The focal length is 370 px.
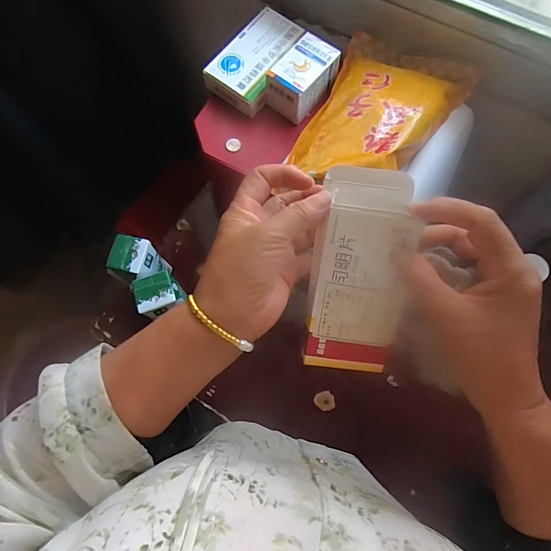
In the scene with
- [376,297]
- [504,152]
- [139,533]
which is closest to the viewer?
[139,533]

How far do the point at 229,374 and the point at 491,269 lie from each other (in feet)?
1.199

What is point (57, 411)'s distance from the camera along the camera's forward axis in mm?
234

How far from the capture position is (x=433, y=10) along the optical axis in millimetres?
406

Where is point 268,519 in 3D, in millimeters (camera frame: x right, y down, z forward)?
(-4, 138, 209)

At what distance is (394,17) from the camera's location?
1.409ft

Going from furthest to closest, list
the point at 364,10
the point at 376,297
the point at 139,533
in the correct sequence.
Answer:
the point at 364,10
the point at 376,297
the point at 139,533

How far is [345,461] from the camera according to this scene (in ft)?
1.317

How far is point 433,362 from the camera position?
0.247 metres

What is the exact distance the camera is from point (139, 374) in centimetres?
24.0

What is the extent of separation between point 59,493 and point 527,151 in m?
0.601

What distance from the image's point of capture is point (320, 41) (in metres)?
0.455

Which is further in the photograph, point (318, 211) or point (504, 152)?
point (504, 152)

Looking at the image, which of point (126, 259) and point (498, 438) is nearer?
point (498, 438)

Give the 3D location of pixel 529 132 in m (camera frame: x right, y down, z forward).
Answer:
(0.318, -0.179, 0.473)

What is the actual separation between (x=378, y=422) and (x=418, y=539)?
0.888 ft

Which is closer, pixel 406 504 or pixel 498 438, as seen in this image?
pixel 498 438

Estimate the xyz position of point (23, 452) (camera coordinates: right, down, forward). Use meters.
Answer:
(-0.160, 0.112, 0.233)

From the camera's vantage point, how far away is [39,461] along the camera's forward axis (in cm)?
23.7

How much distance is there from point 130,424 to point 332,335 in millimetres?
158

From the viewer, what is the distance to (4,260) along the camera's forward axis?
971 millimetres

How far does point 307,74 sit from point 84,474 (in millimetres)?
446

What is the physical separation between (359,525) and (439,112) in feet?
1.373
